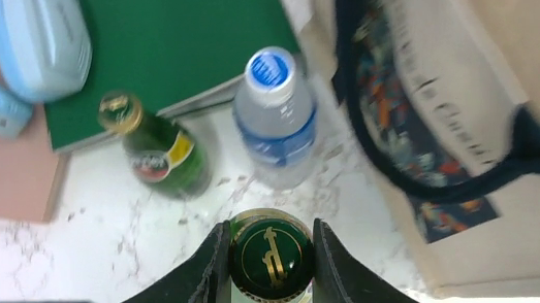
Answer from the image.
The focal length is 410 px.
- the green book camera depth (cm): 43.5
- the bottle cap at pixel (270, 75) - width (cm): 3.1
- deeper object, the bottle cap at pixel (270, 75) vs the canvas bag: bottle cap
